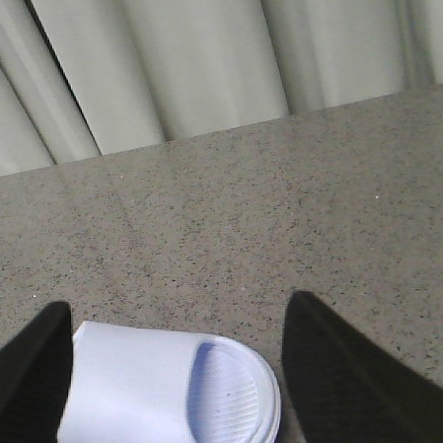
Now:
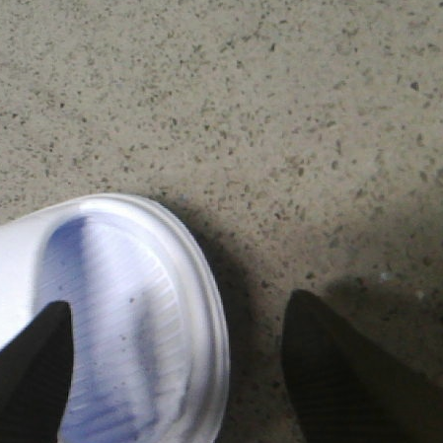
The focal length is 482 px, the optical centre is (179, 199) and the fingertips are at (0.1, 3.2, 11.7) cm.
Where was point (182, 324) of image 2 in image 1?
[257, 408]
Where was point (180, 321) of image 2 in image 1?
[256, 406]
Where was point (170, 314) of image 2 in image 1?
[251, 403]
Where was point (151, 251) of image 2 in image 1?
[248, 371]
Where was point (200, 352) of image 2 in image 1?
[265, 420]
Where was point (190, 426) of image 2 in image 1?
out of view
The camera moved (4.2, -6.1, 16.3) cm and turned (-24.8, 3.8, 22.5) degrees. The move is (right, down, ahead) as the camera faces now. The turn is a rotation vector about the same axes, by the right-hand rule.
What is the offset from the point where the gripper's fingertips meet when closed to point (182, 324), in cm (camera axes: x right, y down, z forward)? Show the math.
Same point in image 1: (257, 408)
Lens distortion: small
Corrected for the turn = (257, 408) rotated by (24.8, -3.8, -22.5) degrees = (249, 156)
Shift in y = 156 − 324 = -168 px
Pixels from centre = 156 − 199 = -43 px
Depth = (focal length × move down − pixels from centre × move ahead) / shift = (482 × (-6.1) − (-43) × 16.3) / (-168) = (-2940.2 − (-700.9)) / (-168) = -2239.3 / (-168) = 13.3 cm
Right of the camera = (x − centre x) × depth / focal length = (182 − 179) × 13.3 / 482 = 0.1 cm
Down from the camera = (y − centre y) × depth / focal length = (324 − 199) × 13.3 / 482 = 3.4 cm
Offset = (right, down, depth) − fingertips = (0.1, 3.4, 13.3) − (0.1, 3.2, 11.7) = (0.0, 0.2, 1.6) cm
Between the fingers? maybe
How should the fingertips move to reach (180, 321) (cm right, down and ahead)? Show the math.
Same point in image 1: (256, 406)
Lens distortion: small
Corrected for the turn = (256, 406) rotated by (24.8, -3.8, -22.5) degrees = (248, 155)
Shift in y = 155 − 321 = -166 px
Pixels from centre = 155 − 199 = -44 px
Depth = (focal length × move down − pixels from centre × move ahead) / shift = (482 × (-6.1) − (-44) × 16.3) / (-166) = (-2940.2 − (-717.2)) / (-166) = -2223 / (-166) = 13.4 cm
Right of the camera = (x − centre x) × depth / focal length = (180 − 179) × 13.4 / 482 = 0.0 cm
Down from the camera = (y − centre y) × depth / focal length = (321 − 199) × 13.4 / 482 = 3.4 cm
Offset = (right, down, depth) − fingertips = (0.0, 3.4, 13.4) − (0.1, 3.2, 11.7) = (-0.1, 0.2, 1.7) cm
Between the fingers? no
